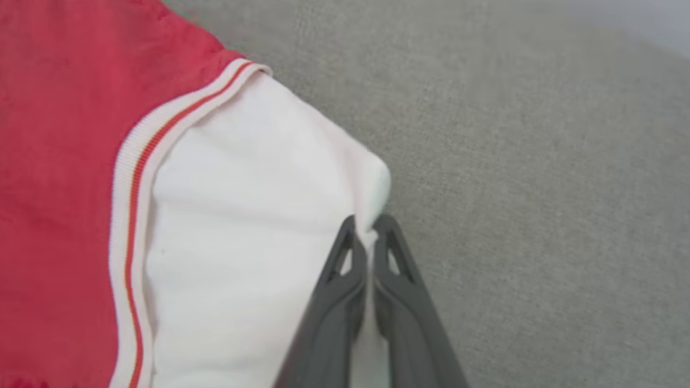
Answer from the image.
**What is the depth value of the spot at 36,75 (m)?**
0.200 metres.

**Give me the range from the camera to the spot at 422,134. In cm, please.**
21.4 centimetres.

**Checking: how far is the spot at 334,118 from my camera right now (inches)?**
8.4 inches.

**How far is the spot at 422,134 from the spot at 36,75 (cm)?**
20.6 centimetres.

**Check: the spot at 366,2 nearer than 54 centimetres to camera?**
Yep.

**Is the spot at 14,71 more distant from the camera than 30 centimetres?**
Nope.

